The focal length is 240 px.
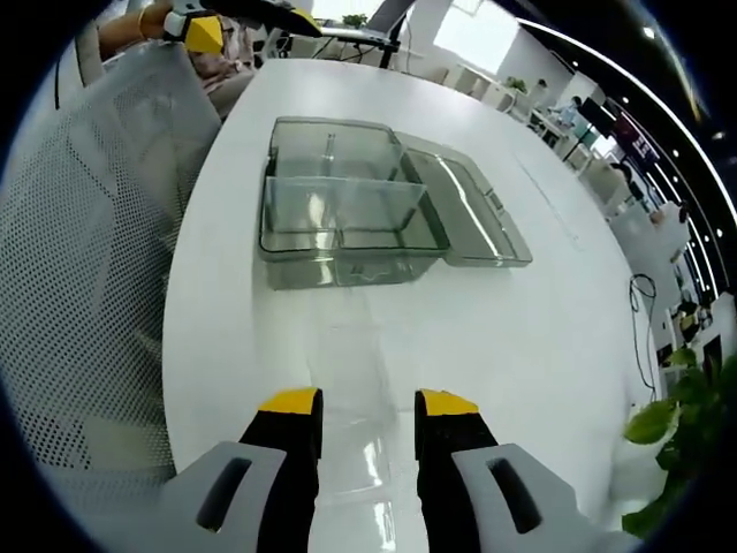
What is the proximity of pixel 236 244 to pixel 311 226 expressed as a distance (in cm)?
6.0

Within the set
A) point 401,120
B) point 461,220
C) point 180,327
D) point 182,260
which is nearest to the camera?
point 180,327

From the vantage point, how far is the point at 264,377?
0.126m

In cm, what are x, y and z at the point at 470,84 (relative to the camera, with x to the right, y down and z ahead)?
(183.7, -359.2, 304.6)

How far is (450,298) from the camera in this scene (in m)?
0.189

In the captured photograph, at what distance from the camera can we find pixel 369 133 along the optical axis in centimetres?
21.3

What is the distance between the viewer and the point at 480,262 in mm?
170

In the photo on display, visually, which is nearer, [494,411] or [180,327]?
[180,327]

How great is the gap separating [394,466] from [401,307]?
0.110 m

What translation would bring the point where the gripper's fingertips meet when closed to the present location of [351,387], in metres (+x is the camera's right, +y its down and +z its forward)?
(-0.015, 0.002, 0.013)

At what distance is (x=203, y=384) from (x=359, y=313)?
0.371 feet

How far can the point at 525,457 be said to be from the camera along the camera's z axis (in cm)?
4.5

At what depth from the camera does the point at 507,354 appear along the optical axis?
0.585ft

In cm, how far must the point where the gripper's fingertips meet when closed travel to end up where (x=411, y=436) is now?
4.3

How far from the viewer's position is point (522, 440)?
5.60 inches

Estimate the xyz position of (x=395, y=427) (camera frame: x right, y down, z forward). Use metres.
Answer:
(0.016, 0.090, 0.131)

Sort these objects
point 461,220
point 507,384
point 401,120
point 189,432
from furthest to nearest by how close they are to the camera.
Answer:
1. point 401,120
2. point 461,220
3. point 507,384
4. point 189,432

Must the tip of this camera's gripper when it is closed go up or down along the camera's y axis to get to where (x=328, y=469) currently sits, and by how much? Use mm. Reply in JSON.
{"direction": "down", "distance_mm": 46}

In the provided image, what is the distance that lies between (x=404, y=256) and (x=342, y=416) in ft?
0.333

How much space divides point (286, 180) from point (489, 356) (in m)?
0.196

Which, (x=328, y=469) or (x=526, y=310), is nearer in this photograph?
(x=328, y=469)

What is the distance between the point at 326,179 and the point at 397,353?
12.1 centimetres

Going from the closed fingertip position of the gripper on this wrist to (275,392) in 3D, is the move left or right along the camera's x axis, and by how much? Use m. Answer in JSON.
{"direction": "left", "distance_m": 0.058}

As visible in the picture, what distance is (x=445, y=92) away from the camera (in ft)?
1.918

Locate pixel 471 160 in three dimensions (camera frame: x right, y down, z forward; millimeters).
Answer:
(129, -154, 261)

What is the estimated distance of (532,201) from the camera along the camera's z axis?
341 millimetres
